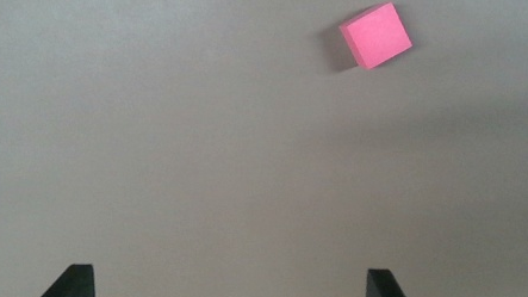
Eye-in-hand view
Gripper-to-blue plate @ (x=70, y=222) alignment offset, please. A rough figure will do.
Blue plate not visible.
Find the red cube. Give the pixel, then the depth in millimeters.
(x=377, y=36), 549 millimeters
